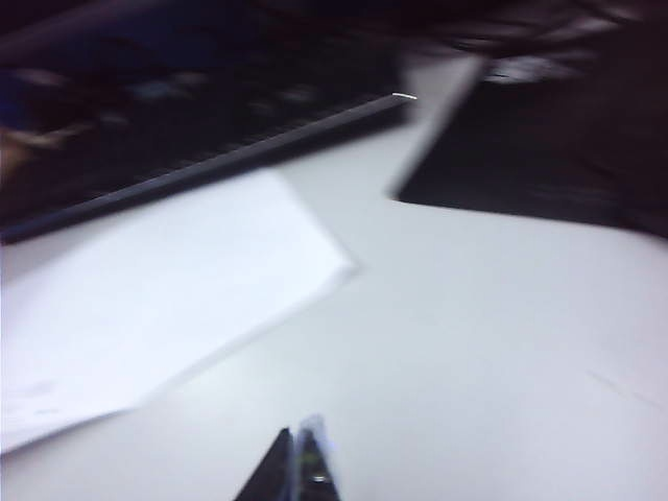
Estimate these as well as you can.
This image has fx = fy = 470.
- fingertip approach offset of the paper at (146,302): 206 millimetres.
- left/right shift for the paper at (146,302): Left: 134 millimetres.
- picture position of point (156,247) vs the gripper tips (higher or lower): Higher.
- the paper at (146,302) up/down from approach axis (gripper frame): Down: 129 millimetres.
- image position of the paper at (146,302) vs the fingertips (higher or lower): Higher.
